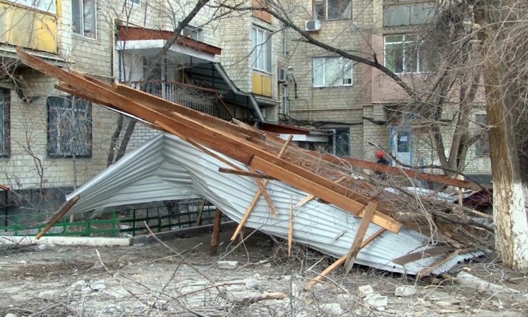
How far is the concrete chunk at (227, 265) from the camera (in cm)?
734.4
